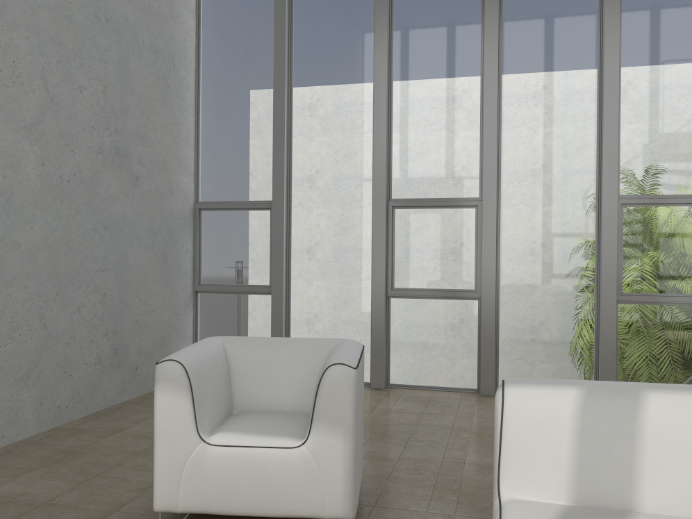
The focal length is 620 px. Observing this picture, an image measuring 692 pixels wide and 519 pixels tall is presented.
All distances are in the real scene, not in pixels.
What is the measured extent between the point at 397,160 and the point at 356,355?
9.79 feet

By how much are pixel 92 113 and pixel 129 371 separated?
1944 millimetres

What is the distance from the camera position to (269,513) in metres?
2.42

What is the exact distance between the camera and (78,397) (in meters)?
4.20

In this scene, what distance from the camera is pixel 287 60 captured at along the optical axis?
551 cm

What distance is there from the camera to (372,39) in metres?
5.37

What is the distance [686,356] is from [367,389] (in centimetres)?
251

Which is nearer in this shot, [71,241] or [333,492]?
[333,492]

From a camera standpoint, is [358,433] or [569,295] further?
[569,295]

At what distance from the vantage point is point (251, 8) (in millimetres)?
5653

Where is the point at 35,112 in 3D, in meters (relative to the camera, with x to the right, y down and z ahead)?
(-1.91, -0.90, 3.79)

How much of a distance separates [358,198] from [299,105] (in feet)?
3.30

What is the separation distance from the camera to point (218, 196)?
18.8 ft

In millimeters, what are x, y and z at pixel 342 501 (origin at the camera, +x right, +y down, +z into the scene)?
(-15, 943, 2399)

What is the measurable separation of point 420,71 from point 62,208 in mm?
3058

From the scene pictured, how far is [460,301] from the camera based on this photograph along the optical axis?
5.18m

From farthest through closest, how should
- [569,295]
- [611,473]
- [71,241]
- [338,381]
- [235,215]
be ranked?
[235,215] → [569,295] → [71,241] → [338,381] → [611,473]

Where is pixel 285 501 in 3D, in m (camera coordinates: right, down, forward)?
(-0.24, 0.95, 2.41)

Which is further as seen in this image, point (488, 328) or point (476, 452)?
point (488, 328)

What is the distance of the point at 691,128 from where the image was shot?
4.75m

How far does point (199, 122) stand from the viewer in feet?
18.9

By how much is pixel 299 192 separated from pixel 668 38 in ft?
10.6

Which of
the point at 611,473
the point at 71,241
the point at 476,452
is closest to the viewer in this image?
the point at 611,473
